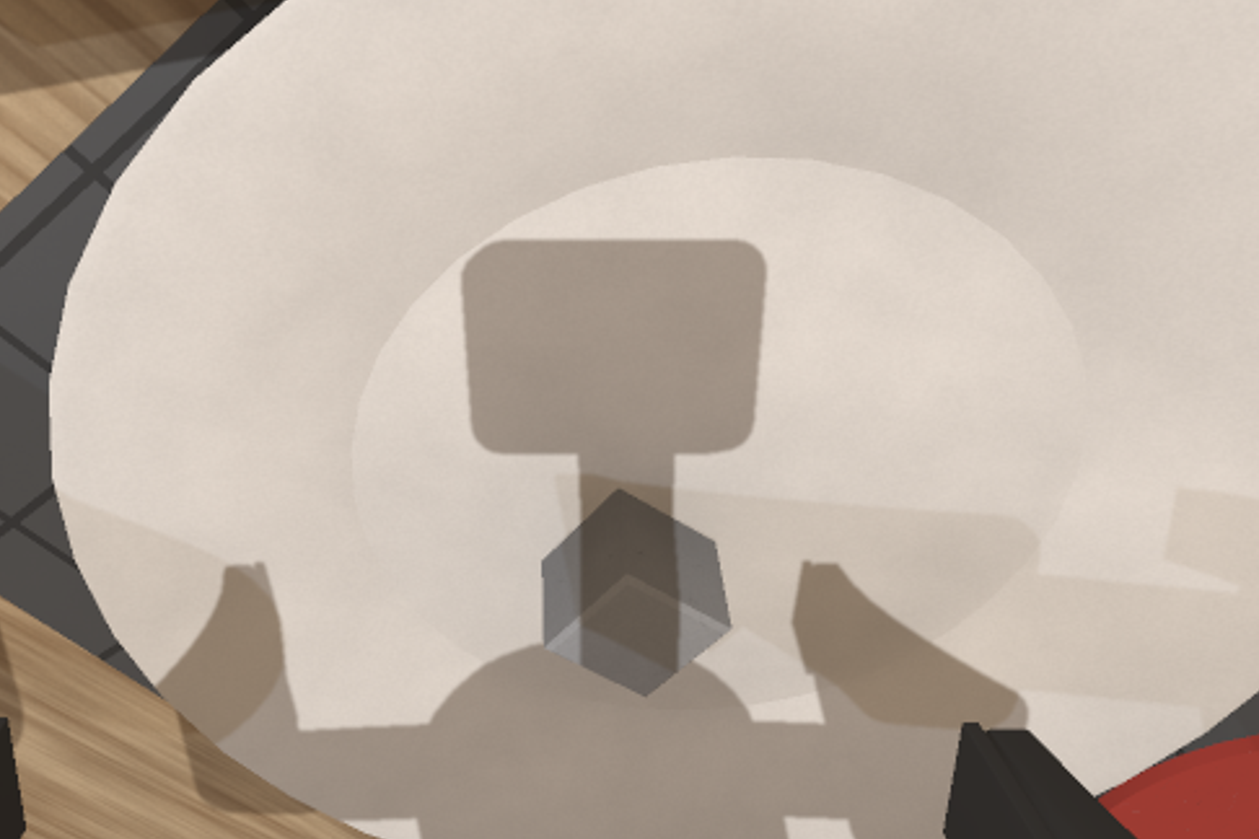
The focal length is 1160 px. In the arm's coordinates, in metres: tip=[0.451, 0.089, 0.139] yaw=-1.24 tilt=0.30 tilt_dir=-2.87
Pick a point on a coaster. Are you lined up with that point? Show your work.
Coaster: pixel (1236, 827)
Spot straight below the gripper: (498, 279)
Offset right in the picture ~ 0.186 m
Offset up in the picture ~ -0.158 m
Picture right, in the arm's axes = (cos(yaw), sin(yaw)) = (cos(-1.24), sin(-1.24)) = (0.325, -0.946)
Picture up, in the arm's axes = (-sin(yaw), cos(yaw)) = (0.946, 0.325)
Move = offset right * picture right + offset up * picture up = 0.186 * (0.325, -0.946) + (-0.158) * (0.946, 0.325) = (-0.089, -0.227) m
Goal = tip + move = (0.451, 0.089) + (-0.089, -0.227) = (0.362, -0.138) m
Distance to move = sqrt((-0.089)**2 + (-0.227)**2) = 0.244 m
Lined up (within 0.02 m)? 0.244 >= 0.02, so no
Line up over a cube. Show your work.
Cube: pixel (633, 594)
Spot straight below the gripper: (498, 279)
Offset right in the picture ~ 0.025 m
Offset up in the picture ~ -0.050 m
Picture right, in the arm's axes = (cos(yaw), sin(yaw)) = (cos(-1.24), sin(-1.24)) = (0.325, -0.946)
Picture up, in the arm's axes = (-sin(yaw), cos(yaw)) = (0.946, 0.325)
Move = offset right * picture right + offset up * picture up = 0.025 * (0.325, -0.946) + (-0.050) * (0.946, 0.325) = (-0.039, -0.040) m
Goal = tip + move = (0.451, 0.089) + (-0.039, -0.040) = (0.412, 0.049) m
Distance to move = sqrt((-0.039)**2 + (-0.040)**2) = 0.056 m
Lined up before the move (within 0.02 m)? 0.056 >= 0.02, so no
